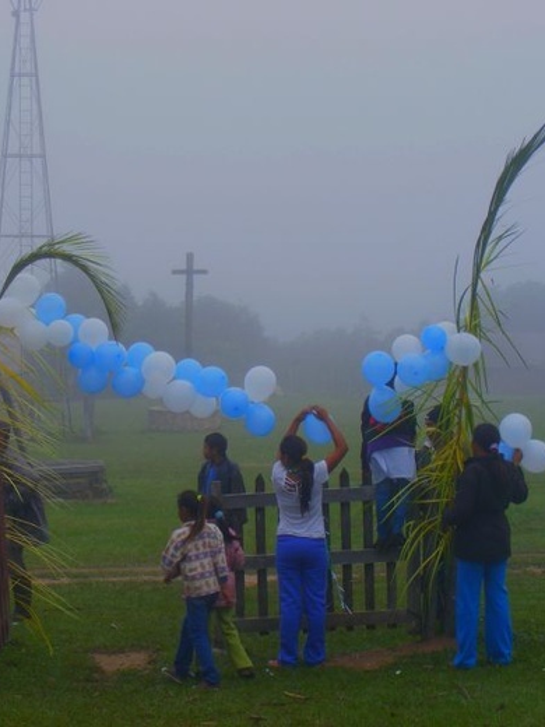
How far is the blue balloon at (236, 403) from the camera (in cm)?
1185.2
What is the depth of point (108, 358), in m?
11.461
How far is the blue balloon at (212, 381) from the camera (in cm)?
1202.3
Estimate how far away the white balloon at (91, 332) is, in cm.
1135.9
